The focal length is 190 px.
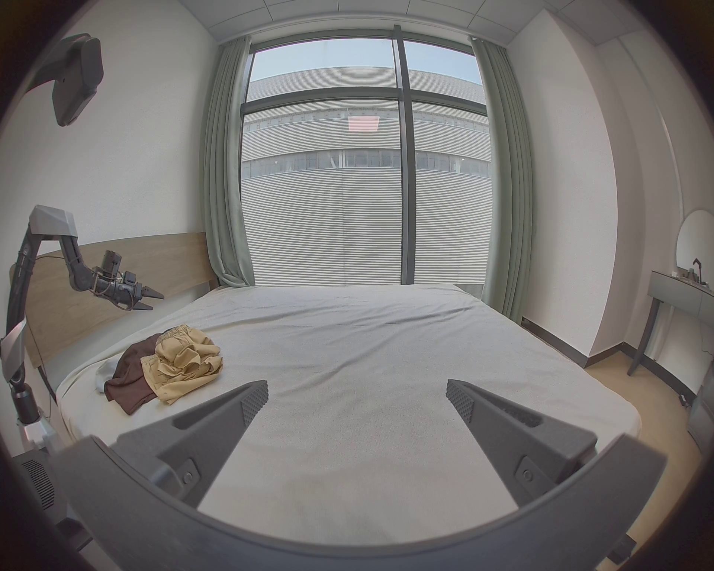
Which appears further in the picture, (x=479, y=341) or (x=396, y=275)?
(x=396, y=275)

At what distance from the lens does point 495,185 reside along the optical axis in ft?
3.984

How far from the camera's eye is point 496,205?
1237mm

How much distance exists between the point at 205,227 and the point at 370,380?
5.249ft

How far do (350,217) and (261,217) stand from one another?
29.01 inches

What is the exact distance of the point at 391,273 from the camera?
1611mm

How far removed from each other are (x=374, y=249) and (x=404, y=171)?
2.200ft

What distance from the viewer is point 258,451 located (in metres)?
0.283

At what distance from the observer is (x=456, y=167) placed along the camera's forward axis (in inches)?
51.01

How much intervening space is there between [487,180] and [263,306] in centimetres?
193.9

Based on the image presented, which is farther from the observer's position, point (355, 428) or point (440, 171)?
point (440, 171)

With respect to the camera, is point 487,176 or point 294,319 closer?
point 294,319

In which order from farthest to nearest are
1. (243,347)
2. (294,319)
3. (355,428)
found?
(294,319) > (243,347) > (355,428)

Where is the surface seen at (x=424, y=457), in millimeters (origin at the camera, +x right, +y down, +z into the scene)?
(126, 316, 269)

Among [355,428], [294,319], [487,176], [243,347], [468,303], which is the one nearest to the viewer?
[355,428]

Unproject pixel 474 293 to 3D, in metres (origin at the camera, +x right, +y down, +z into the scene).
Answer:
(1.033, 0.065, 1.535)

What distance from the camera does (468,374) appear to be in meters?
0.478

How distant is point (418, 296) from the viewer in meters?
1.196

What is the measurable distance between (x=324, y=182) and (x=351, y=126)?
538 millimetres

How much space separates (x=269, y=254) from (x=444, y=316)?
54.73 inches

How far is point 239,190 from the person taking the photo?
4.287 ft

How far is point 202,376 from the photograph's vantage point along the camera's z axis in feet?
1.459

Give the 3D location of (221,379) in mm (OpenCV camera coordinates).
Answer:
(-402, 279, 468)
